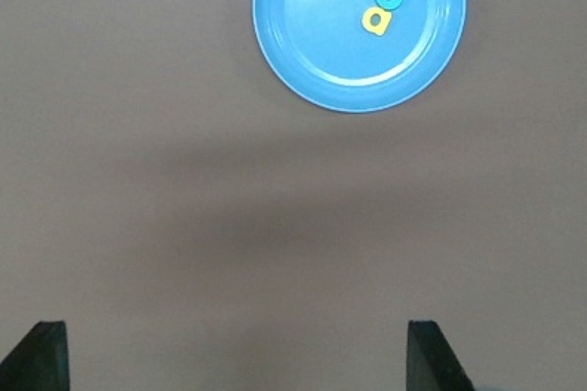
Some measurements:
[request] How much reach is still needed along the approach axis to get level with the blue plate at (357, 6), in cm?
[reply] The blue plate: 39.7 centimetres.
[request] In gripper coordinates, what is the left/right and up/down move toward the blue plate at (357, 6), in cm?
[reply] Move 8.8 centimetres right and 13.2 centimetres up.
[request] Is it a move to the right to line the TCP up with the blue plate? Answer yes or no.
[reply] yes
